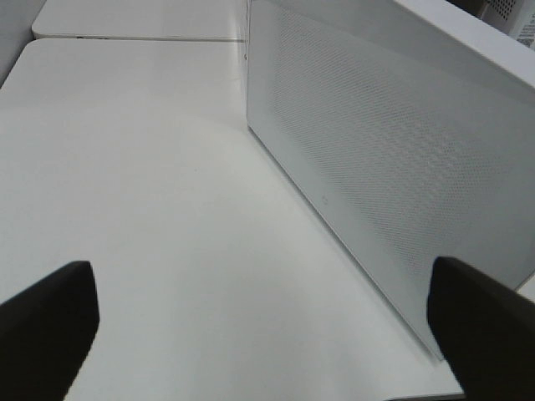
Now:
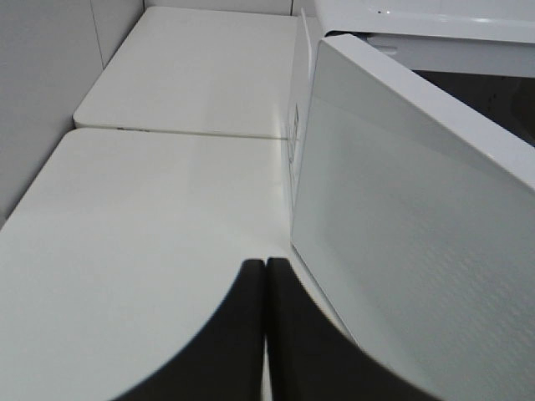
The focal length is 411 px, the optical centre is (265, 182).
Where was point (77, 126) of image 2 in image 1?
[36, 37]
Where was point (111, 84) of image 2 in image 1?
out of view
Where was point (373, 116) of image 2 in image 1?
out of view
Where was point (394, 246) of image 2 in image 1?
[323, 94]
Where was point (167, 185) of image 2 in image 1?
[131, 84]
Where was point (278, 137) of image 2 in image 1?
[235, 39]
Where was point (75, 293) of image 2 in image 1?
[56, 173]
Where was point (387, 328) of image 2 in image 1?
[323, 171]
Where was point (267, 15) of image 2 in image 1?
out of view
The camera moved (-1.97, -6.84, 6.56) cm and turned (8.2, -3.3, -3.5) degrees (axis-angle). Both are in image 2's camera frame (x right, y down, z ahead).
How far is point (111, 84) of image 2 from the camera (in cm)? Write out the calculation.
In image 1: out of view, so can't triangulate
Estimated depth: about 77.3 cm
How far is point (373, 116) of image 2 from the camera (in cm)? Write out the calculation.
In image 1: out of view, so can't triangulate
Estimated depth: about 29.6 cm
